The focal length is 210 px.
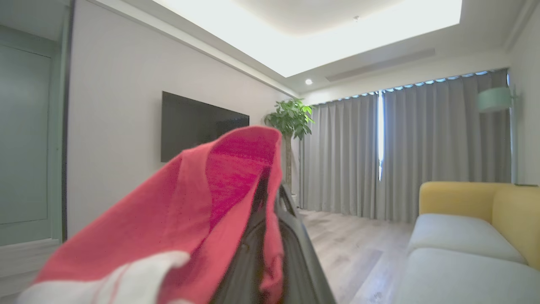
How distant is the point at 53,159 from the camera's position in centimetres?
216.6

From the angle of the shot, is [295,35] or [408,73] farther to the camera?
[408,73]

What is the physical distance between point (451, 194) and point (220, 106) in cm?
276.7

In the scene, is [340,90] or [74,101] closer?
[74,101]

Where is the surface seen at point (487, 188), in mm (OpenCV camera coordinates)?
(2050, 181, 1881)

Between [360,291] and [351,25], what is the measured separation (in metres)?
2.660

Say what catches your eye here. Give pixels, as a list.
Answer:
- garment [202, 210]

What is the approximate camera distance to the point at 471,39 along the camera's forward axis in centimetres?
228.3

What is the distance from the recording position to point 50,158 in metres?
2.236

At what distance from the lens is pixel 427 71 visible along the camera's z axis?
9.332 feet

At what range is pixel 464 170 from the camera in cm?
260.0

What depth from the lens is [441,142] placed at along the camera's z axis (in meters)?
2.762

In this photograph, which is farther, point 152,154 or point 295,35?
point 295,35

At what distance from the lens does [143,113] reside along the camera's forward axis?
1997 millimetres

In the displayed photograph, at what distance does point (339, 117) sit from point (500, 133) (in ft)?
6.793

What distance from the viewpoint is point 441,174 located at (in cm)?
276.0

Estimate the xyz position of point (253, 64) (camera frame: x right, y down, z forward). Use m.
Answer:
(-0.249, -1.529, 3.032)

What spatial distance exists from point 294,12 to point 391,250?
2.664 meters
